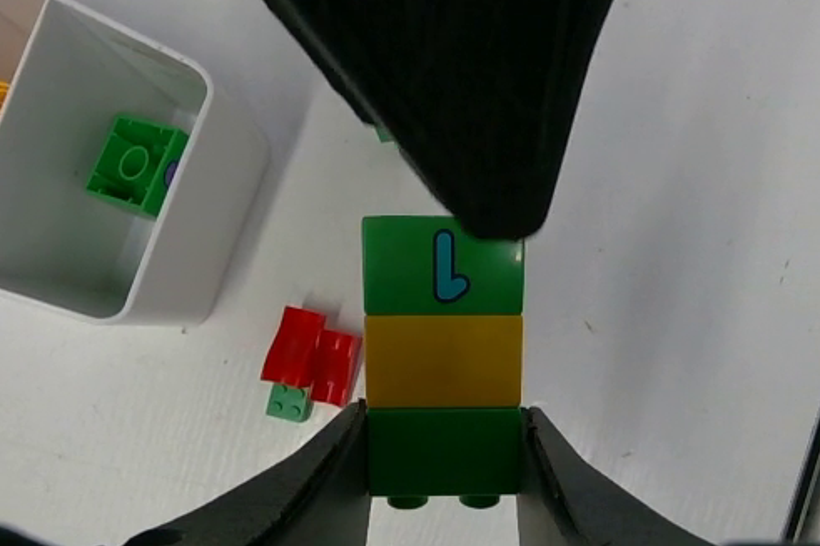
In a horizontally flipped copy of this photo, which side would the green brick at pixel (413, 278) be on compared with the green lego at pixel (134, 169), left or right? -> left
Were the green lego at pixel (134, 169) and the green brick at pixel (413, 278) swapped, would the camera then see the green lego at pixel (134, 169) to the right or left of the green brick at pixel (413, 278)? -> right
Should a rope on the white container tray at pixel (34, 239) be pulled leftwards to centre it in the frame? -> no
Leaving out the nearer of the green brick at pixel (413, 278) and the green lego at pixel (134, 169) to the camera, is the green brick at pixel (413, 278) the one left? -> no
Suppose the picture is drawn on a screen starting at its bottom row. Which shows up first, the green lego at pixel (134, 169) or the green brick at pixel (413, 278)? -> the green brick
